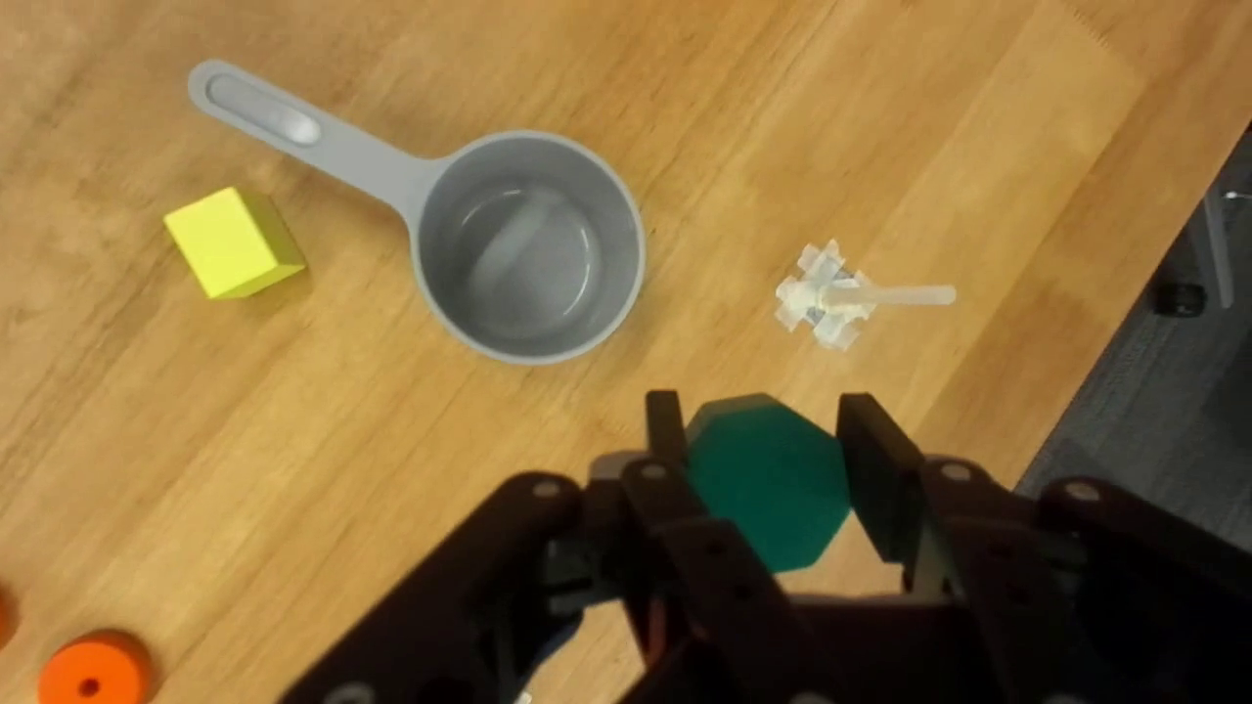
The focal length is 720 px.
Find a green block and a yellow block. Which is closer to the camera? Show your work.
Green block: at (767, 477), depth ≈ 15.6 cm
Yellow block: at (228, 228), depth ≈ 27.2 cm
Compare the depths: 15.6 < 27.2
Answer: green block
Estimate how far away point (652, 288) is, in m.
0.34
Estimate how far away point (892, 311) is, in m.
0.36
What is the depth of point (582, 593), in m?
0.12
